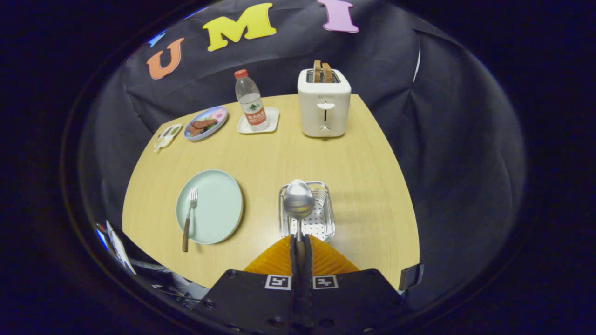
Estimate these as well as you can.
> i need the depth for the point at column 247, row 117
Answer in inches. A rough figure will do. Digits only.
15
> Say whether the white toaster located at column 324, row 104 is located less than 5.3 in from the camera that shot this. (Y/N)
N
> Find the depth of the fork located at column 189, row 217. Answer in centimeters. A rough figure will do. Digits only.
27
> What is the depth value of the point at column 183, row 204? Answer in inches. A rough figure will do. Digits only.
11
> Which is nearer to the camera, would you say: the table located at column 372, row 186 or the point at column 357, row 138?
table located at column 372, row 186
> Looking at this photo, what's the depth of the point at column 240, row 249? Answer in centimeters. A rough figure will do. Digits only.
25
